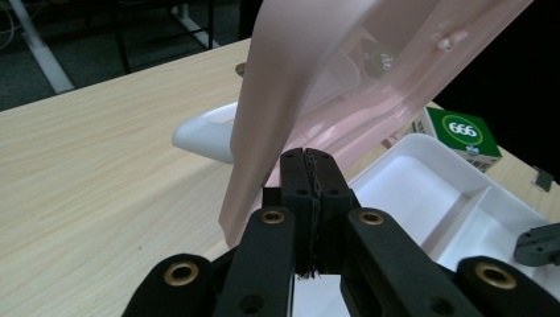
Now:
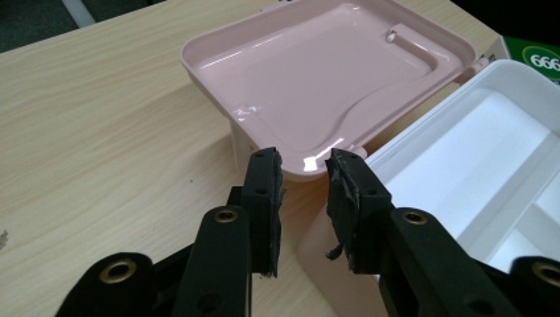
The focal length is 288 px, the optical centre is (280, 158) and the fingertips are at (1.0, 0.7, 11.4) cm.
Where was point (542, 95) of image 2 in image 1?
[449, 163]
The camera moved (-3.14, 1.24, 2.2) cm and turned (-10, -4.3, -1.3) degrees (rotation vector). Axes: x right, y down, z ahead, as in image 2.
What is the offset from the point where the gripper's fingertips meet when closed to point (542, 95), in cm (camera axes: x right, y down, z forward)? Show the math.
In image 1: (449, 163)
Lens distortion: small
With the camera's turn undone = (449, 163) rotated by (10, 4.3, 1.3) degrees = (482, 116)
Shift in x = 482 - 542 = -60 px
Pixels from centre = 482 - 280 = 202 px
Depth = (focal length * move right - pixels from centre * move ahead) / shift = (288 * (-3.14) - 202 * 2.2) / (-60) = (-904.32 - 444.4) / (-60) = -1348.72 / (-60) = 22.5 cm
Right of the camera ~ 20.7 cm
Down from the camera ~ -5.0 cm
From the fingertips = (right, down, depth) - fingertips = (20.7, -5.0, 22.5) - (1.0, 0.7, 11.4) = (19.7, -5.7, 11.1) cm
Between the fingers? no
